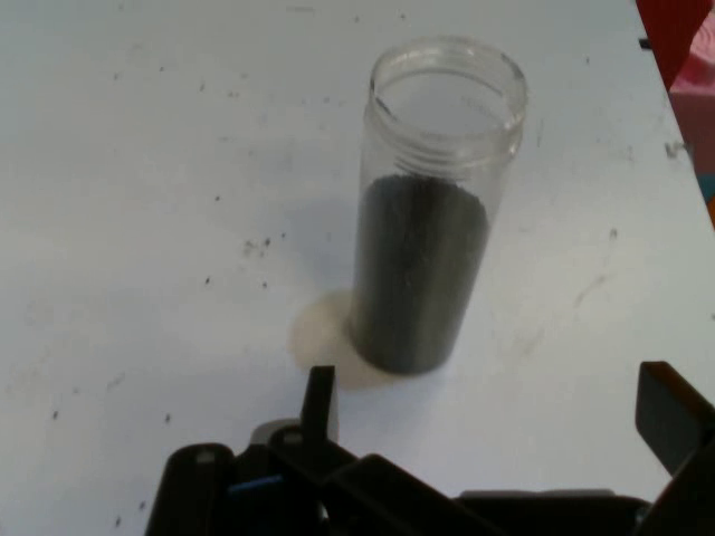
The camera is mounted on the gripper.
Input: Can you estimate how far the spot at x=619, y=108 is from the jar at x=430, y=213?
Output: ~12.8 inches
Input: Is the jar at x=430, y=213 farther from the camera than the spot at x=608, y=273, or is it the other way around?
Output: That's the spot at x=608, y=273.
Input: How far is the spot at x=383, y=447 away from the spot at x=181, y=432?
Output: 4.3 inches or so.
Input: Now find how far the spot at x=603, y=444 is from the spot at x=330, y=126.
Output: Best guess: 11.6 inches.
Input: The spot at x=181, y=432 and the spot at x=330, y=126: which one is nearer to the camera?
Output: Should be the spot at x=181, y=432.
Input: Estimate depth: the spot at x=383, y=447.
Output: It's about 14.2 inches away.
